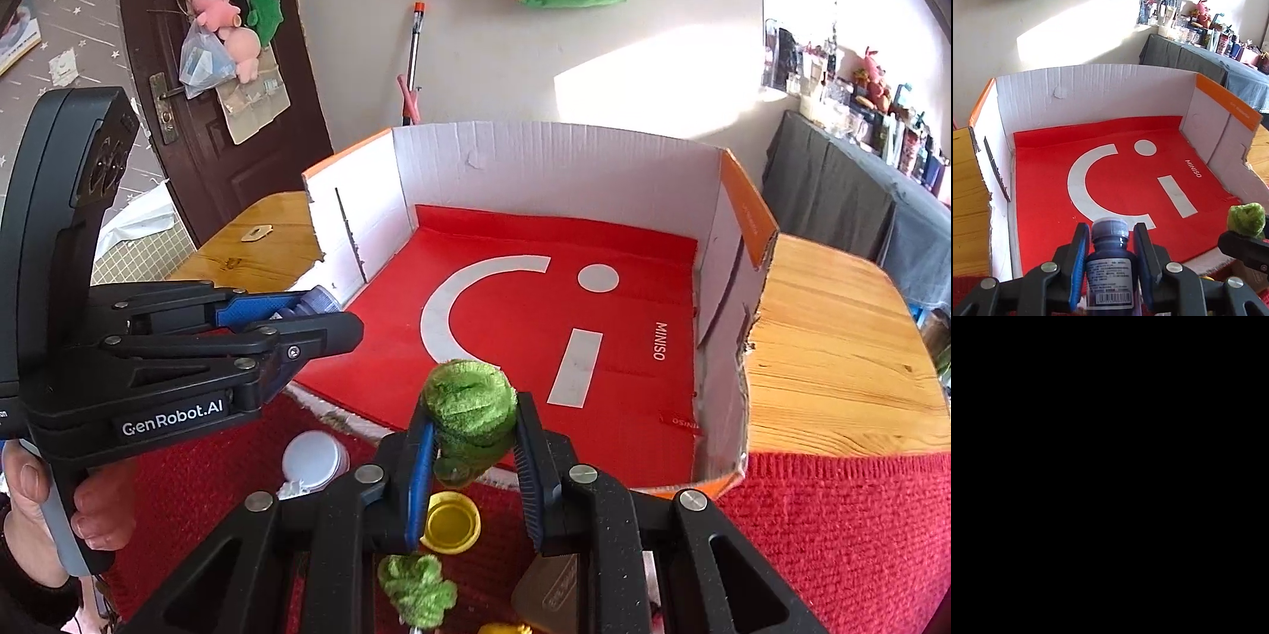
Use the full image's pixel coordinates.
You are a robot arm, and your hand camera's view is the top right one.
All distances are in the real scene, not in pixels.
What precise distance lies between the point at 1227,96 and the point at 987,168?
281 mm

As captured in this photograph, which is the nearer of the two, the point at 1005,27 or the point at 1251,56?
the point at 1005,27

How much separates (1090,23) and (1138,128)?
103.6cm

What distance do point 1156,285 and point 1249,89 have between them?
1.041m

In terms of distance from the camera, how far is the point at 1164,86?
280 millimetres

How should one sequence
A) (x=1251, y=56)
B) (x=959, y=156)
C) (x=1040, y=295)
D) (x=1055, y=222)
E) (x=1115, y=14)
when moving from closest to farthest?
(x=1040, y=295) → (x=1055, y=222) → (x=959, y=156) → (x=1115, y=14) → (x=1251, y=56)

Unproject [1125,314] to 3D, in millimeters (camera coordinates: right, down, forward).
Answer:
(7, 71, 74)

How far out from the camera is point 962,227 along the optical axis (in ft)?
0.580

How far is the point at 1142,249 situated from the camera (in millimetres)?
91

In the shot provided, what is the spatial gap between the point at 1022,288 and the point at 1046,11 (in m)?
1.229

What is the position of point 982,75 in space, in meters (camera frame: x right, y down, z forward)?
(-0.749, -0.508, 0.972)

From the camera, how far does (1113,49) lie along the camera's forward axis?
1177 mm

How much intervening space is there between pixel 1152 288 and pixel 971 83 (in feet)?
4.401

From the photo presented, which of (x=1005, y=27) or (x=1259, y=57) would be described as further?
(x=1259, y=57)

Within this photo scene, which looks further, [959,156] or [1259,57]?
[1259,57]

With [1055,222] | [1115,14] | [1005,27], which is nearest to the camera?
[1055,222]

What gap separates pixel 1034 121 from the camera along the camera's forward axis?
25.2 cm

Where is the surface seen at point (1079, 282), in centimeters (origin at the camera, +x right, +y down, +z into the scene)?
(-1.4, 5.3, 7.5)

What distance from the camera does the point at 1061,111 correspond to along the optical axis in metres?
0.258

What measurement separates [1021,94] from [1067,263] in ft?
0.685

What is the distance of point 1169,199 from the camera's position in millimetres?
231

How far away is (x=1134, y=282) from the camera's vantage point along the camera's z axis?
0.086 meters

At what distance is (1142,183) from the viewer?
24.6cm
